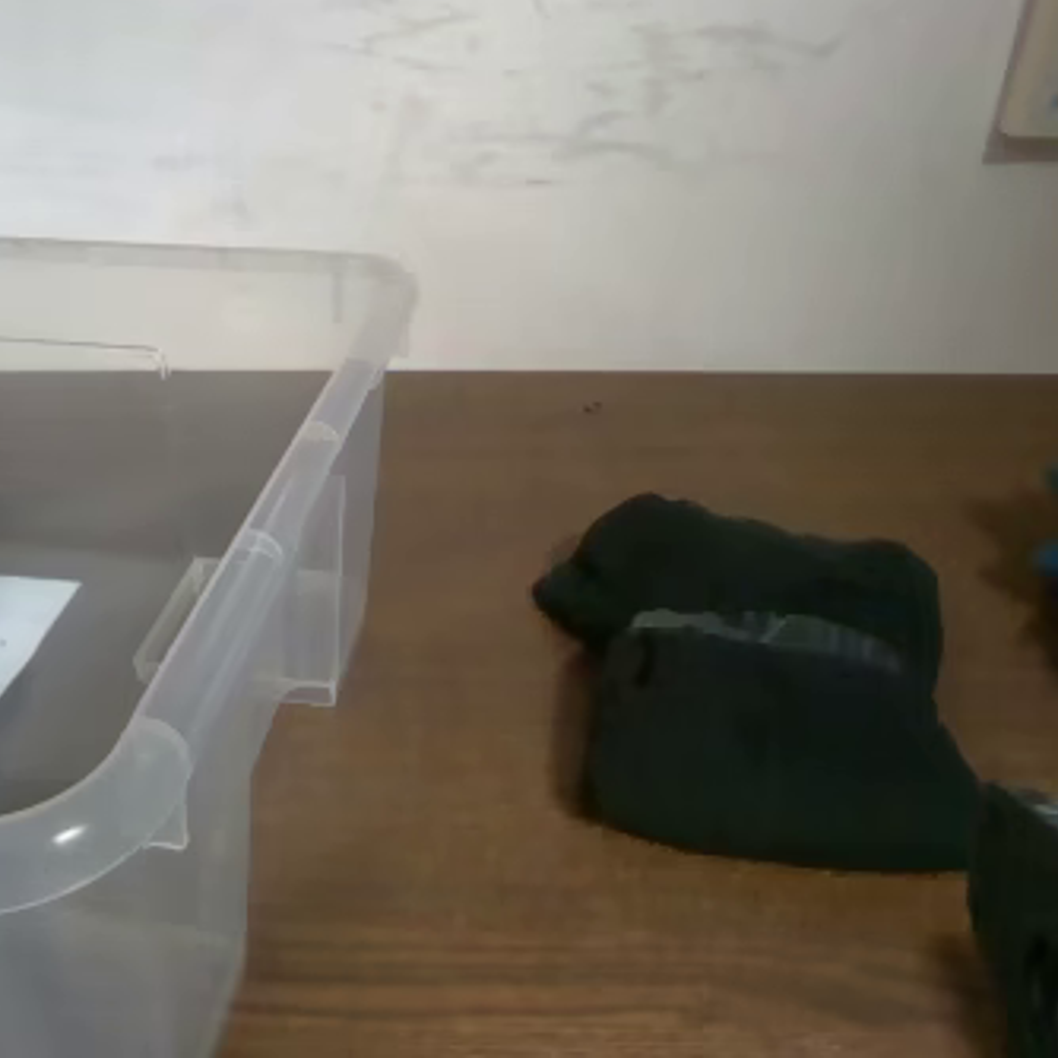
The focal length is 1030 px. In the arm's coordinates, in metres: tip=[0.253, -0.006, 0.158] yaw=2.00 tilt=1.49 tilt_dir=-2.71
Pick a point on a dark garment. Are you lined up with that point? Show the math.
Dark garment: pixel (669, 555)
Where the gripper would land if lowered straight down: below the image
Gap right in the image ≈ 0.104 m
Gap up in the image ≈ 0.261 m
Image right, in the arm's axes = (cos(yaw), sin(yaw)) = (cos(2.00), sin(2.00)) = (-0.416, 0.909)
Image up, in the arm's axes = (-sin(yaw), cos(yaw)) = (-0.909, -0.416)
Move = gap right · image right + gap up · image up = 0.104 · (-0.416, 0.909) + 0.261 · (-0.909, -0.416) = (-0.281, -0.014) m
Goal = tip + move = (0.253, -0.006) + (-0.281, -0.014) = (-0.028, -0.020) m
Distance to move = √((-0.281)² + (-0.014)²) = 0.281 m
Lined up (within 0.02 m)? 0.281 ≥ 0.02, so no
